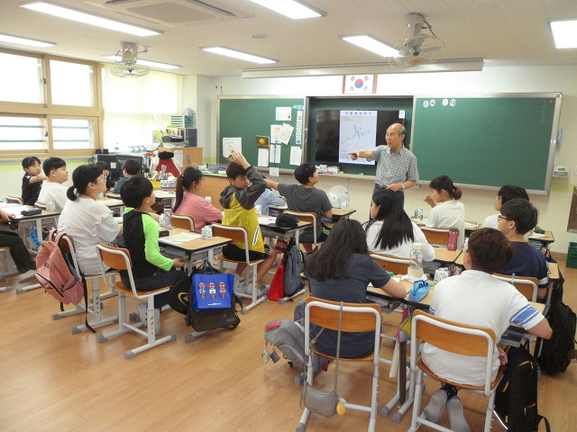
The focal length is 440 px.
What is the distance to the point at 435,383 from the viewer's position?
3219mm

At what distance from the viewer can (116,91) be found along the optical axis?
840 centimetres

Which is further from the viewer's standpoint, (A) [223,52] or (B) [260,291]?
(A) [223,52]

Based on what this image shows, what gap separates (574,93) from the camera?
623cm

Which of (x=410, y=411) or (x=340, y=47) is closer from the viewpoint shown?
(x=410, y=411)

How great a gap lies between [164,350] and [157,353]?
6 cm

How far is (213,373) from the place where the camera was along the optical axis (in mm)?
3199

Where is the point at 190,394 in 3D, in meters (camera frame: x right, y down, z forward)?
(-0.65, 1.19, 2.93)

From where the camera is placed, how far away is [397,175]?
5.02 meters

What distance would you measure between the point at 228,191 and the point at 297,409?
2.32m

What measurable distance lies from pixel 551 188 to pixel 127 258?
609 cm

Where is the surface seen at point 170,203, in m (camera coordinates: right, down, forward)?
(-1.76, -0.18, 6.62)

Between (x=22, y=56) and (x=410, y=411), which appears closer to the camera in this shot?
(x=410, y=411)

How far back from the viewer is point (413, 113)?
7.14 m

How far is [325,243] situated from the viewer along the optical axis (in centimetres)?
256

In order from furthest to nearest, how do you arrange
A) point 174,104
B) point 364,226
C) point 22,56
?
point 174,104
point 22,56
point 364,226

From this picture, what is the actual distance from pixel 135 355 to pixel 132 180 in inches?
53.5

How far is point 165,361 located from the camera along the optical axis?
3352mm

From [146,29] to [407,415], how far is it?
4.61 m

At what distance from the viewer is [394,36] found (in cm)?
482

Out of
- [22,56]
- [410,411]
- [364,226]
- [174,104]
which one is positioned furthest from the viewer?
[174,104]

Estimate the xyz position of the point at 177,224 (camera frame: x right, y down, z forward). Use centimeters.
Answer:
(-113, 9, 449)

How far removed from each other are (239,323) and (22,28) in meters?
4.29
